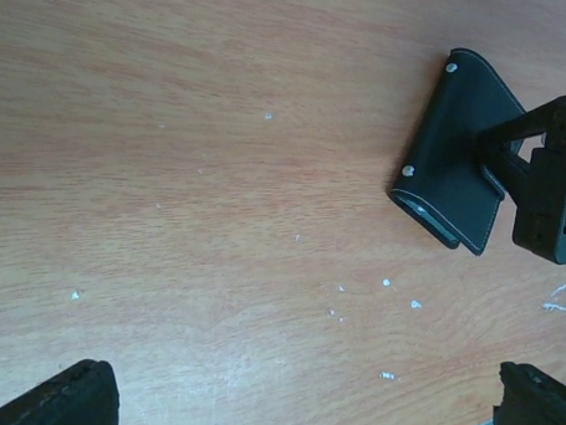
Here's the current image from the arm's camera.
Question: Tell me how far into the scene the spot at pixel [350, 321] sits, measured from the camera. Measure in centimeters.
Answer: Approx. 26.5 centimeters

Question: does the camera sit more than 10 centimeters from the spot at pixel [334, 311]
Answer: Yes

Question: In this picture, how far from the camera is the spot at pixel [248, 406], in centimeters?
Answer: Approx. 23.2 centimeters

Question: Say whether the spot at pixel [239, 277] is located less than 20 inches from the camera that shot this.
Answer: Yes

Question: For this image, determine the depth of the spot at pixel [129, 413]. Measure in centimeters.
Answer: Approx. 20.1 centimeters

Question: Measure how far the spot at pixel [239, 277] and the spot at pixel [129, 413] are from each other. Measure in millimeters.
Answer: Approx. 72 millimeters

